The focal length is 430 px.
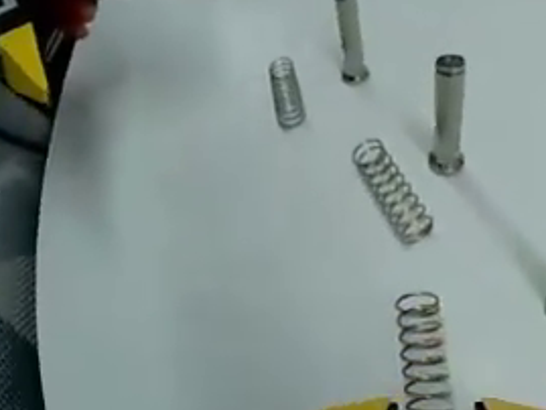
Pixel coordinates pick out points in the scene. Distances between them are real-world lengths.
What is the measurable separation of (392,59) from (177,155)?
14.2 centimetres

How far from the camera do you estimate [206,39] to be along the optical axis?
0.333m

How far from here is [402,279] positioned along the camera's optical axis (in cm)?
15.8

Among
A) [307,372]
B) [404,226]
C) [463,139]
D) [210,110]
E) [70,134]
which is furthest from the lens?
[70,134]

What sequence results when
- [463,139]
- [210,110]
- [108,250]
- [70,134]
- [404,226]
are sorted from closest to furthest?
[404,226]
[463,139]
[108,250]
[210,110]
[70,134]

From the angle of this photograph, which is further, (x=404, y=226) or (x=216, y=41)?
(x=216, y=41)

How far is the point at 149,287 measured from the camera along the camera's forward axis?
0.193m

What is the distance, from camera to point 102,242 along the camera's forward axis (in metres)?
0.221

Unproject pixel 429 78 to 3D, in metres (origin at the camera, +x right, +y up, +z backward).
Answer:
(0.087, 0.075, -0.231)

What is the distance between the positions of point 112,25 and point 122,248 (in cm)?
32.8

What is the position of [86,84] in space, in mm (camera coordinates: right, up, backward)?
(-175, 104, -352)

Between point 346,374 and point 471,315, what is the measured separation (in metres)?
0.051

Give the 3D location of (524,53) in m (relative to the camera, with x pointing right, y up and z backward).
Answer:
(0.153, 0.100, -0.227)

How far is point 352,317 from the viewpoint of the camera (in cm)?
15.4

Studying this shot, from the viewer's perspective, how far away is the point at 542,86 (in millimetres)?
204

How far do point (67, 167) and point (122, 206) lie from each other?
0.080 meters

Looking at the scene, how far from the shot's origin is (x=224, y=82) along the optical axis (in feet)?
0.925

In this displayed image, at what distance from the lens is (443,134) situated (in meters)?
0.171

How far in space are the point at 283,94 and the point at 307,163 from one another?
57 millimetres

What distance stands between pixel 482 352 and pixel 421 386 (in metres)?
0.025

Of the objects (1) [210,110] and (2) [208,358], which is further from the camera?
(1) [210,110]

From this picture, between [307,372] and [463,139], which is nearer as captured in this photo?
[307,372]

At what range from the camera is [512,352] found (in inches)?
4.95
